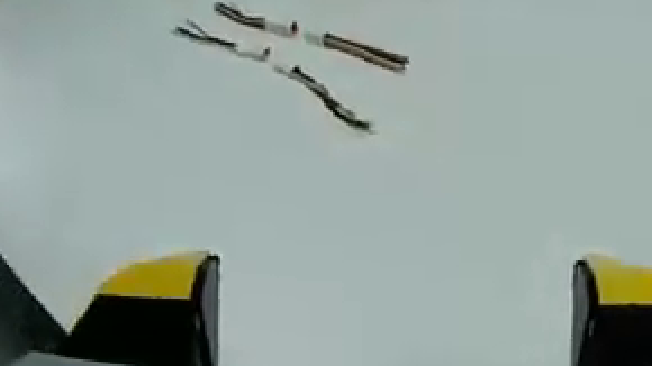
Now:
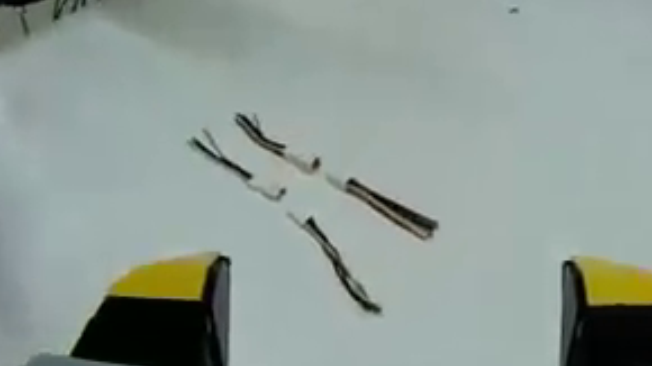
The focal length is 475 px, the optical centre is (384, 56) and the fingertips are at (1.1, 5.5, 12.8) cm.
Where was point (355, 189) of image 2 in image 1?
[332, 41]
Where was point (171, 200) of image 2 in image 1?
[164, 84]
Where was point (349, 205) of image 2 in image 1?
[328, 55]
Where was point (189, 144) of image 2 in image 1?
[174, 32]
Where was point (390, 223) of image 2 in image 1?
[365, 63]
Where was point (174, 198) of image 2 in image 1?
[166, 81]
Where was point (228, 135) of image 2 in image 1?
[209, 20]
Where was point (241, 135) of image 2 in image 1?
[222, 19]
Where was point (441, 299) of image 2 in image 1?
[428, 128]
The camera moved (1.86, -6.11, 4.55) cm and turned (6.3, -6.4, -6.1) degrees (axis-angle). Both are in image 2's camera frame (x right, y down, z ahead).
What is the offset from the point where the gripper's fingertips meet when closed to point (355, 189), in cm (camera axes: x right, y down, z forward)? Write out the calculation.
In image 1: (332, 41)
Lens distortion: small
Corrected for the turn = (332, 41) rotated by (-6.3, 6.4, 6.1) degrees = (384, 91)
Disparity in y = 91 − 189 = -98 px
Pixels from centre = 91 − 56 = 35 px
Depth = (focal length × move down − pixels from centre × move ahead) / disparity = (475 × (-6.11) − 35 × 4.55) / (-98) = (-2902.25 − 159.25) / (-98) = -3061.5 / (-98) = 31.2 cm
Right of the camera ≈ -1.9 cm
Down from the camera ≈ 9.0 cm
From the fingertips = (right, down, depth) − fingertips = (-1.9, 9.0, 31.2) − (1.1, 5.5, 12.8) = (-3.0, 3.5, 18.4) cm
Between the fingers? no
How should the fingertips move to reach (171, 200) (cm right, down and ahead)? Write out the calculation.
In image 1: (164, 84)
Lens distortion: too large to triangulate
Depth by eye ≈ 28.9 cm
Right of the camera ≈ -14.4 cm
Down from the camera ≈ 9.9 cm
From the fingertips = (right, down, depth) − fingertips = (-14.4, 9.9, 28.9) − (1.1, 5.5, 12.8) = (-15.5, 4.4, 16.1) cm
Between the fingers? no
